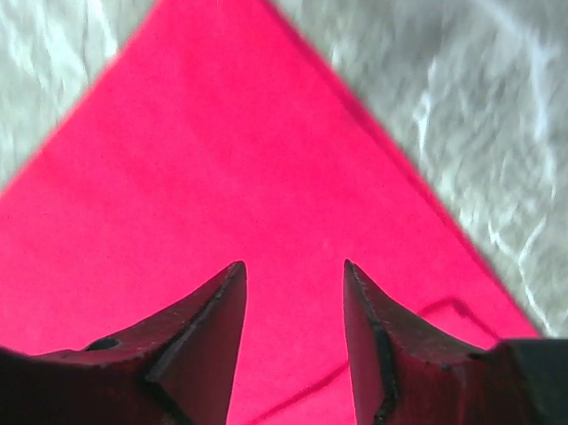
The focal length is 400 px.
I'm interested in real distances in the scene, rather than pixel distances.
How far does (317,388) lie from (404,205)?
6.23 inches

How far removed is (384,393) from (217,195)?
169mm

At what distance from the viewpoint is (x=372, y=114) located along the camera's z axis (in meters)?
0.194

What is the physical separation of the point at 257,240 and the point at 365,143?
3.25 inches

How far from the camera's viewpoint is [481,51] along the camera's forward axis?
175mm

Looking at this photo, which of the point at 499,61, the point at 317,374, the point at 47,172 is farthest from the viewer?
the point at 317,374

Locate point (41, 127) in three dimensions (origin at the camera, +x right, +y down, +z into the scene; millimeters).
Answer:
(-126, -44, 216)

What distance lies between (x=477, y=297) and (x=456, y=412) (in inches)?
8.78

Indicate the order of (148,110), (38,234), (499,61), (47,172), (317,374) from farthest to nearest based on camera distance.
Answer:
(317,374), (38,234), (47,172), (148,110), (499,61)

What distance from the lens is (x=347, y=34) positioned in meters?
0.178

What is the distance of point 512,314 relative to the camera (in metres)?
0.243

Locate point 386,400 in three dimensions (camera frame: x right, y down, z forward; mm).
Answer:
(17, 32, 66)

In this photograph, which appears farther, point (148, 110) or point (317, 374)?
point (317, 374)

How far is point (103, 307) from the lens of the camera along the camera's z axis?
271 mm

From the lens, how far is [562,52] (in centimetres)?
17.1

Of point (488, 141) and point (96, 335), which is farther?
point (96, 335)

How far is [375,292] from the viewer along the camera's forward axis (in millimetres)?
109

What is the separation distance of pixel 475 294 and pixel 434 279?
2.9 centimetres

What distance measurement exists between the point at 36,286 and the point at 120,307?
5.5 cm

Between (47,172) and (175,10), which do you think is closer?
(175,10)

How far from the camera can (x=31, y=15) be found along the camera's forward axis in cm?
19.0

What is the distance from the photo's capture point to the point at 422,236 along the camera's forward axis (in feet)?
0.729

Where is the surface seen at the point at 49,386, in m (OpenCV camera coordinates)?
(-0.026, 0.019, 0.045)
